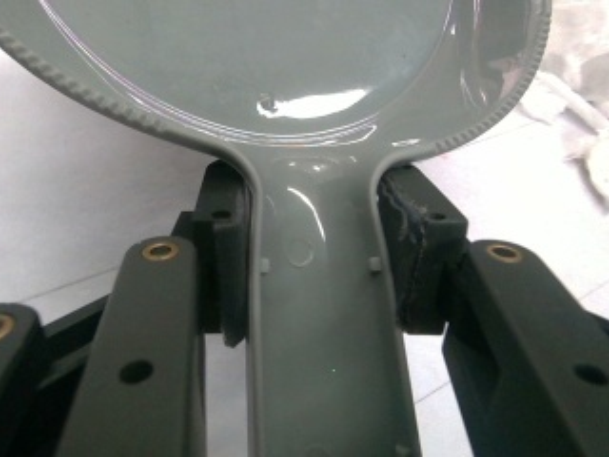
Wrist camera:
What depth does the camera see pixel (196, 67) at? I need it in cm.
10.8 centimetres.
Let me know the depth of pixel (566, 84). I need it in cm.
25.9 centimetres.
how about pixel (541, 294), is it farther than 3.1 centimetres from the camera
Yes.
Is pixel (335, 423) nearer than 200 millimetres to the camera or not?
Yes.
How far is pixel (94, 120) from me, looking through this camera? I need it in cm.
17.3 centimetres.
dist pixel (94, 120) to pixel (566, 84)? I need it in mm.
267 millimetres.
